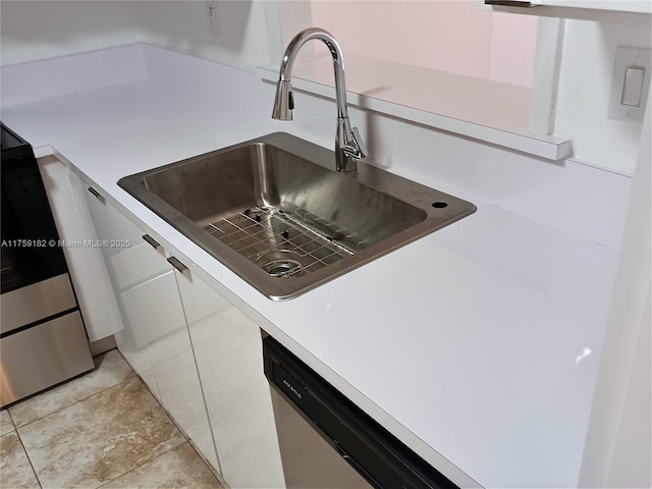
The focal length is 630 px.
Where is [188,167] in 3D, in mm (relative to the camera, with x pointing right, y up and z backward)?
(-367, 206, -1687)

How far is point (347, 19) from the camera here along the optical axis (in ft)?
8.16

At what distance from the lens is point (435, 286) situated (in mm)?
1088

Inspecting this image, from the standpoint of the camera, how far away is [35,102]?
2359mm

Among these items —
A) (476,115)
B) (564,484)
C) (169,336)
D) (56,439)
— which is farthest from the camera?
(56,439)

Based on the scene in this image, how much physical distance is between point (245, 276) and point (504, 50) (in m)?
2.35

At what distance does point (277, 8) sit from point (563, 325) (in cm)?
125

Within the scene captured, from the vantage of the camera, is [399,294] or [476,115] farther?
[476,115]

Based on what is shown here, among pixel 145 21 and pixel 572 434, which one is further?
pixel 145 21

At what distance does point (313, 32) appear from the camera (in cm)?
134

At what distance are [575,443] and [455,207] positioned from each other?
66cm

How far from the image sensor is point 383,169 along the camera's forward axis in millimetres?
1556

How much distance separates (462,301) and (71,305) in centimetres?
152

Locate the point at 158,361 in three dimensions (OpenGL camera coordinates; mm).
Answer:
(-487, -339, -1829)

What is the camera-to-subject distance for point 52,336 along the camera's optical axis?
83.4 inches

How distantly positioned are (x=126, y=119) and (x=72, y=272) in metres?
0.54

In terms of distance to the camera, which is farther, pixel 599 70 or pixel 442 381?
pixel 599 70

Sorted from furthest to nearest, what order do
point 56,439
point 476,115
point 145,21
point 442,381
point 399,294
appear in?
point 145,21, point 56,439, point 476,115, point 399,294, point 442,381

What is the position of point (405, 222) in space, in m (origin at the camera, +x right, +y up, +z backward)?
(0.18, 0.05, -1.41)

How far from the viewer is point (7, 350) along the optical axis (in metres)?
2.04

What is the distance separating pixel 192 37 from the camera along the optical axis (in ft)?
7.52

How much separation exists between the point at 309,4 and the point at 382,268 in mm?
1037

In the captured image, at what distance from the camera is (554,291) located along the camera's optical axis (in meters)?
1.06
